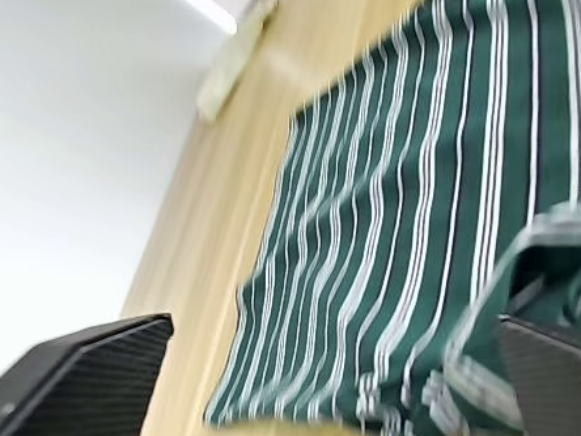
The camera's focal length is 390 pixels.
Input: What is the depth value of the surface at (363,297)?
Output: ~19.2 cm
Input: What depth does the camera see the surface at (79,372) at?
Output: ~6.3 cm
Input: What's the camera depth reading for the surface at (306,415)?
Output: ~18.3 cm
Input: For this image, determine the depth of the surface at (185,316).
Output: ~41.4 cm
